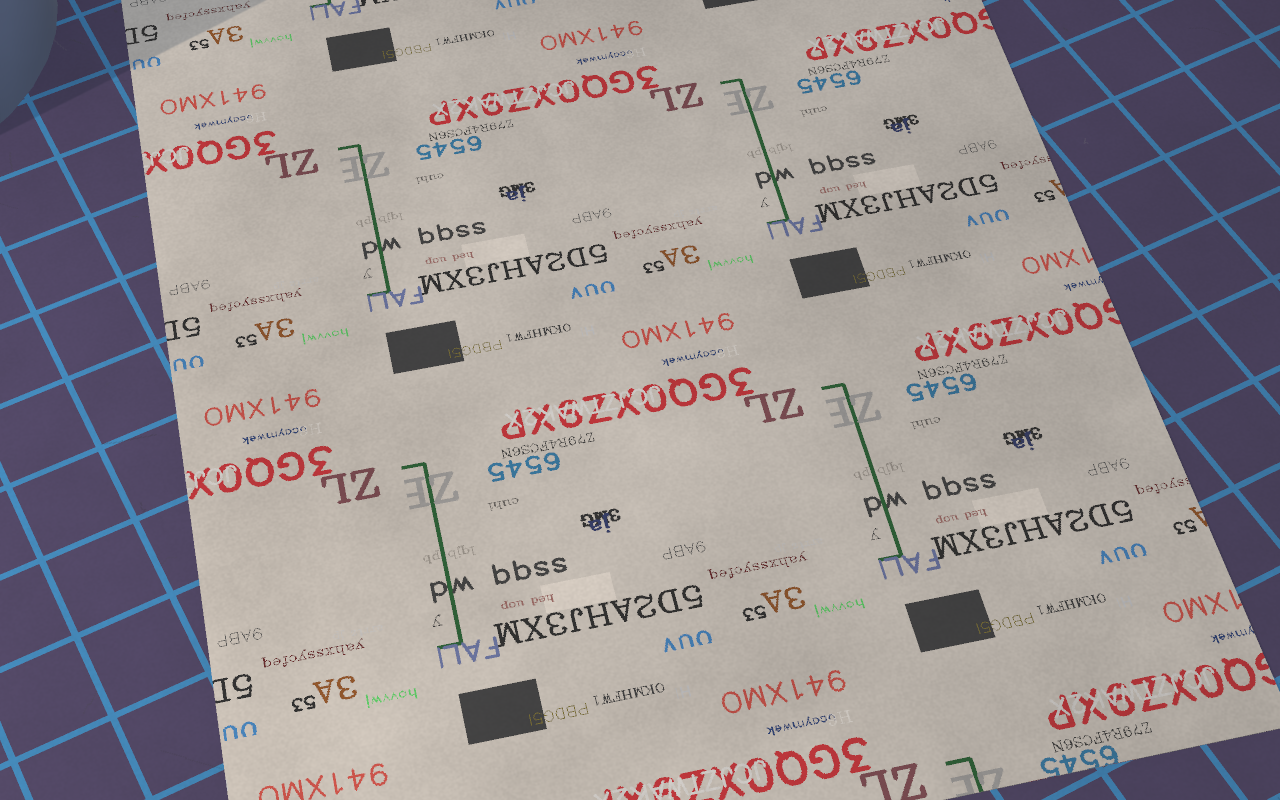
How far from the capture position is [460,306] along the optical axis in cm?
53.3

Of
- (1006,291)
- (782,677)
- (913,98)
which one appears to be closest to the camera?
(782,677)

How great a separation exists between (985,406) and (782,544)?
5.8 centimetres

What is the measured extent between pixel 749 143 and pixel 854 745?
16.0 cm

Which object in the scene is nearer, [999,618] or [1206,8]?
[999,618]

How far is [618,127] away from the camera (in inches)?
22.19

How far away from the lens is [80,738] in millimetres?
471

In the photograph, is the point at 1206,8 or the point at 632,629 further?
the point at 1206,8

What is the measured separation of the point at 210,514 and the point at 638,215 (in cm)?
12.3

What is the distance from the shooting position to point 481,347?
0.526 meters

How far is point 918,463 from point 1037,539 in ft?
0.101

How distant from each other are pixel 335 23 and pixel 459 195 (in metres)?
0.065

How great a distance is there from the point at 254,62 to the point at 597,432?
140 mm

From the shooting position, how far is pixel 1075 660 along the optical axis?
1.570 ft

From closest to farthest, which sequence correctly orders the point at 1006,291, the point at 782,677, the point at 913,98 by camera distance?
1. the point at 782,677
2. the point at 1006,291
3. the point at 913,98

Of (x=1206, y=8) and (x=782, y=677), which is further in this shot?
(x=1206, y=8)

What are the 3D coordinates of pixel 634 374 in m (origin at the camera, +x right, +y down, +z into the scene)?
(-0.001, -0.006, 0.521)

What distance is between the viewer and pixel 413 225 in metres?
0.547

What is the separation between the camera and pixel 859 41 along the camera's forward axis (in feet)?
1.901

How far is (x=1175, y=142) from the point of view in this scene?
0.560m

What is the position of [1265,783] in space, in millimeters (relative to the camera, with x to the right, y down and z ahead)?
(123, 76, 463)

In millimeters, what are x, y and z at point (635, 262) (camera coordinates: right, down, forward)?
(-1, -32, 540)

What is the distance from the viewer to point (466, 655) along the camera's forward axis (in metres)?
0.481
